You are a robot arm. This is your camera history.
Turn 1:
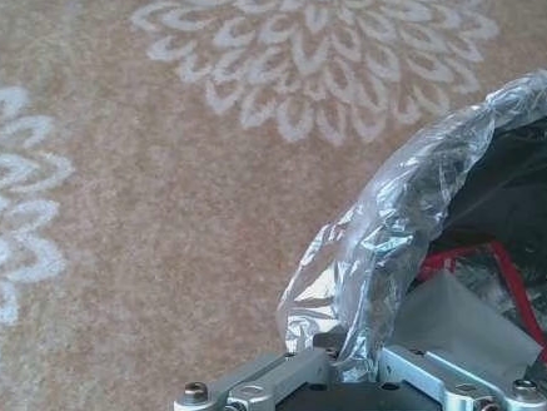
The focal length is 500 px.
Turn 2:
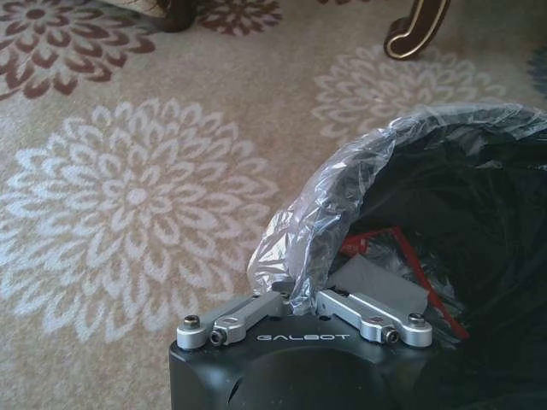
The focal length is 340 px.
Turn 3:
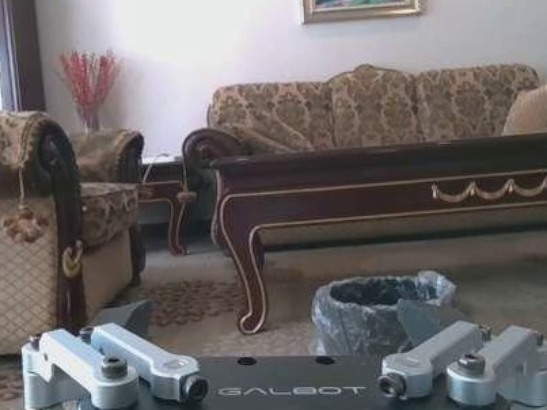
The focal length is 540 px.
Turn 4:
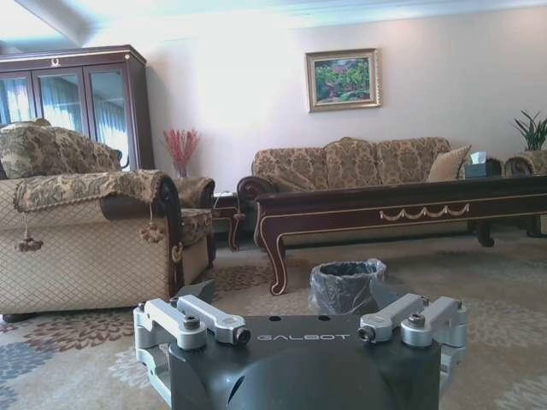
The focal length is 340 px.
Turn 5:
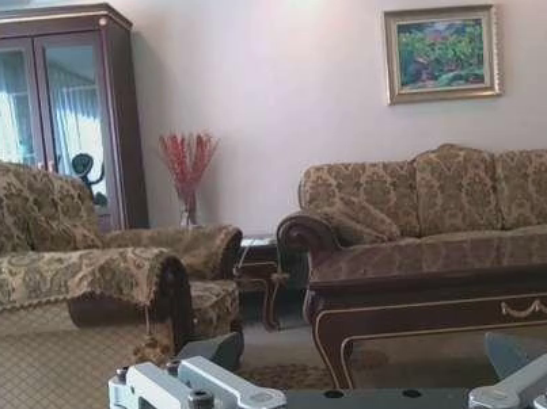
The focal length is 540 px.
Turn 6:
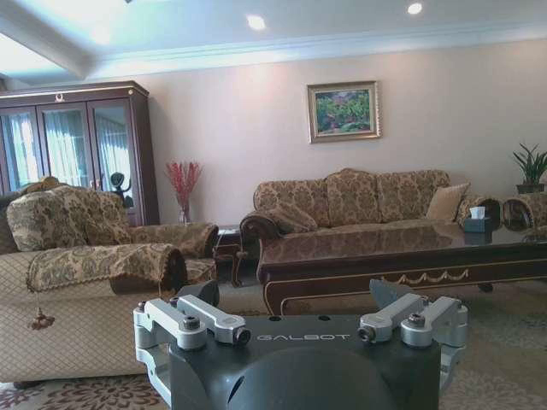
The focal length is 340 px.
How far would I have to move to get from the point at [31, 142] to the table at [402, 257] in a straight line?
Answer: Best guess: 372.1 cm.
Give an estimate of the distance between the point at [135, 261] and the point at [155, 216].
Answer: I get 244.2 cm.
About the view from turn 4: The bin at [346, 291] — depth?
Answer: That's 102.0 cm.
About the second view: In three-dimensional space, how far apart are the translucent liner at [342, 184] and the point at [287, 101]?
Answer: ~56.3 cm
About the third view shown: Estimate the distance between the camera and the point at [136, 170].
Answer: The camera is 226.4 cm from the point at [136, 170].
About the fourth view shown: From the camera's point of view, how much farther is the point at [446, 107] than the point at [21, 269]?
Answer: It's 220.8 cm deeper.
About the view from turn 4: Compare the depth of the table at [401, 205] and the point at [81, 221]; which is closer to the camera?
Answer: the point at [81, 221]
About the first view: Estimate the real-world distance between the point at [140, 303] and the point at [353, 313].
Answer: About 33.7 cm apart.
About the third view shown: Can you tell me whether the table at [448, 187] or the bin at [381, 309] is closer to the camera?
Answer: That's the bin.
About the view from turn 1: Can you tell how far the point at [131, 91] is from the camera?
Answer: 55.8 cm.
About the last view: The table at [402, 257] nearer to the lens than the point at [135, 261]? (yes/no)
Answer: No
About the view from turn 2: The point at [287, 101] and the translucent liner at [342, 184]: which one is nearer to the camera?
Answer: Closer: the translucent liner at [342, 184]
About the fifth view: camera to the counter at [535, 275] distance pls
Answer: It's 162.4 cm away.
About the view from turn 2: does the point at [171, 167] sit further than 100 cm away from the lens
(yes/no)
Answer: No
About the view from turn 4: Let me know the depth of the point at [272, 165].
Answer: The depth is 350.1 cm.
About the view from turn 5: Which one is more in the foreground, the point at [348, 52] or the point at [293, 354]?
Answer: The point at [293, 354].
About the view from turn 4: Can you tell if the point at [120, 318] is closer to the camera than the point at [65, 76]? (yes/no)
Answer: Yes
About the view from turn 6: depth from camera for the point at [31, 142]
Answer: 344.5 cm from the camera.
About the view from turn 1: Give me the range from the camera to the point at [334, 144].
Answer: I'd say 54.5 cm.
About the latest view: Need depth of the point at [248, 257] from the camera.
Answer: About 358.9 cm.
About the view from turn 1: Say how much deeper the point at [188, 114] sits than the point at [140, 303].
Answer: Approximately 8.3 cm.
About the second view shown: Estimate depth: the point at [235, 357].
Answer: Roughly 12.6 cm from the viewpoint.
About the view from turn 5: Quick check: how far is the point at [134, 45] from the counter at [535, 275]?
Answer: Roughly 327.8 cm in a straight line.
